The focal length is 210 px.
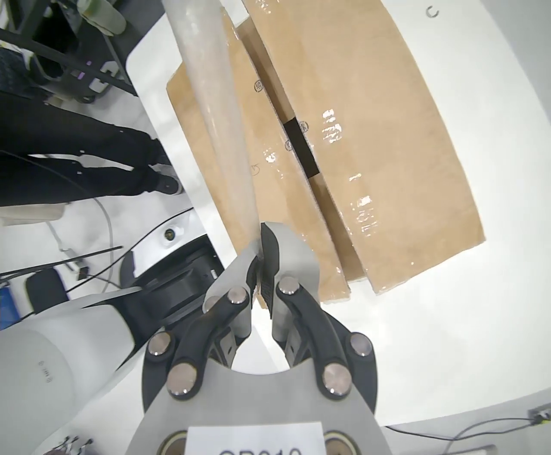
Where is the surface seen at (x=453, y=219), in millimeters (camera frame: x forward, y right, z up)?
(179, 166, 9)

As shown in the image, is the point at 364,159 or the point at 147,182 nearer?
the point at 364,159

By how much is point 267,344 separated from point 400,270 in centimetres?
37.6

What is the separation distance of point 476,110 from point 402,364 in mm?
444

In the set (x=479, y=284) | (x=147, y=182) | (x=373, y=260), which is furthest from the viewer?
(x=147, y=182)

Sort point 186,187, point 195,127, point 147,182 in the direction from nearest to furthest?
point 195,127, point 186,187, point 147,182

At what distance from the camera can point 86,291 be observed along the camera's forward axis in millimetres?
1314

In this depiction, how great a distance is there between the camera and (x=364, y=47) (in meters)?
0.18

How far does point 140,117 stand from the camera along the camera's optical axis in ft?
3.69

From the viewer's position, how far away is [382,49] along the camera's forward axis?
176 millimetres

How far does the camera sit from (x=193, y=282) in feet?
2.57

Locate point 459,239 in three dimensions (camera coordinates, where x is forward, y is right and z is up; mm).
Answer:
(179, 172, -8)

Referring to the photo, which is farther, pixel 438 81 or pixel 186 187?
pixel 186 187

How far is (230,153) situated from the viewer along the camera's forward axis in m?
0.08

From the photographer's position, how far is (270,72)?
215mm

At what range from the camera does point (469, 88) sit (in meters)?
0.28

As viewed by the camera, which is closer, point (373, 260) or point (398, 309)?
point (373, 260)

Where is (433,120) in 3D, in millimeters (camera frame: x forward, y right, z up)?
(176, 150, 100)

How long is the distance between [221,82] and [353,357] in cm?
9.9

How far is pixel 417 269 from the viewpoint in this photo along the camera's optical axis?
17.7 centimetres

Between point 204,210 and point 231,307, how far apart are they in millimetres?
404

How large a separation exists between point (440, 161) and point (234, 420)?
234 mm

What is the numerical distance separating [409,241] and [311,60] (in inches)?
7.26
